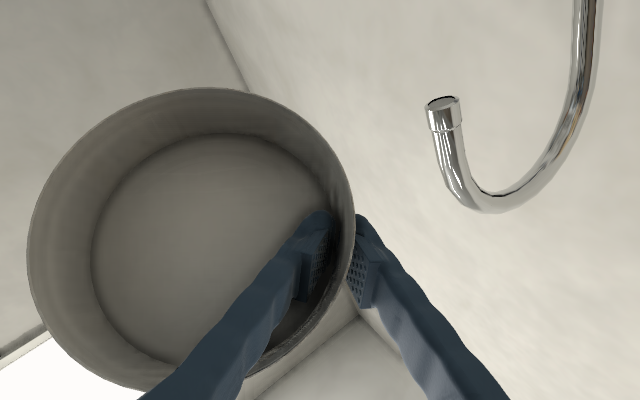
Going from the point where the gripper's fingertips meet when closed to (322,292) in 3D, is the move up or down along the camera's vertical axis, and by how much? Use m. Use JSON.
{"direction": "down", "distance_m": 0.027}

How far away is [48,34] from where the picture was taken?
3.986 feet

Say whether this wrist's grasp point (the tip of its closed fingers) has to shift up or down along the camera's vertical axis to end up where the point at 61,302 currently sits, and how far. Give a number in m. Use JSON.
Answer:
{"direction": "down", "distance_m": 0.021}

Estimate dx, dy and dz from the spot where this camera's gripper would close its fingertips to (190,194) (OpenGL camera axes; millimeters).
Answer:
(-79, 24, -1)

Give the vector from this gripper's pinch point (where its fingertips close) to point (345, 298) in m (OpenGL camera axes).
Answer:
(0.185, -0.727, -2.272)

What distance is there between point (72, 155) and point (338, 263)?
0.129m

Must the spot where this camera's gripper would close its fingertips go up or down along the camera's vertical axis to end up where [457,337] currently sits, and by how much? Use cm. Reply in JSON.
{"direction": "down", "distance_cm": 2.2}

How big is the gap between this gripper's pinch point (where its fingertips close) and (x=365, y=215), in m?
1.090

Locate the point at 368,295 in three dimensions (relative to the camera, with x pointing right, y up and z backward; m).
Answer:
(0.021, -0.041, -0.140)

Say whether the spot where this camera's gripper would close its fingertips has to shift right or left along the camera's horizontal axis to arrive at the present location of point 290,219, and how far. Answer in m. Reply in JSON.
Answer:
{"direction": "left", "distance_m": 0.025}

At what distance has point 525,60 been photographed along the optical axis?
0.434 metres

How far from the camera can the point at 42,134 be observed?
4.259 ft

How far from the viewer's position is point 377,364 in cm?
219.8

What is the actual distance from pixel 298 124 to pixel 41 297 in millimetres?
127

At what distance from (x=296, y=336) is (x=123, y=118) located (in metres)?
0.129

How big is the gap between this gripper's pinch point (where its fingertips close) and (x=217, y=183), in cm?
7.2

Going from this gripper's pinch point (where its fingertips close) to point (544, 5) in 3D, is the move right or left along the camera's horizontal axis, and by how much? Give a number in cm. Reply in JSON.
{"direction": "right", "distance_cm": 25.7}

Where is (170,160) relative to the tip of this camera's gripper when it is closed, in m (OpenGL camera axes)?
(-0.093, 0.043, -0.007)

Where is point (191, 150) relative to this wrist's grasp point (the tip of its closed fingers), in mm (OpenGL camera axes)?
(-82, 49, -10)

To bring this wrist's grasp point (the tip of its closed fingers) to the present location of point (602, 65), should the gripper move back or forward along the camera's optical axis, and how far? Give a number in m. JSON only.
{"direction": "forward", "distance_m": 0.192}
